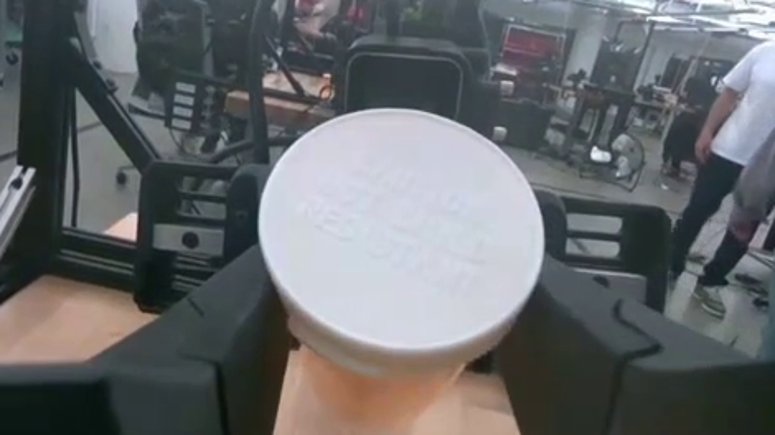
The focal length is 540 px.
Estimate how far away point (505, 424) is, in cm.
45.0
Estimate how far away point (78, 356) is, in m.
0.427
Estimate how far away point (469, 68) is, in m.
0.199
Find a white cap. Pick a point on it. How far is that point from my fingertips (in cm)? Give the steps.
Where the fingertips would meet: pixel (390, 263), depth: about 10.9 cm
White cap: pixel (403, 233), depth: about 8.3 cm
Forward = object depth - fingertip depth = 8.3 - 10.9 = -2.6 cm
Right of the fingertips: about -0.1 cm
Down from the fingertips: about -0.9 cm
Total distance = sqrt(forward^2 + right^2 + down^2) = sqrt((-2.6)^2 + (-0.1)^2 + (-0.9)^2) = 2.8 cm
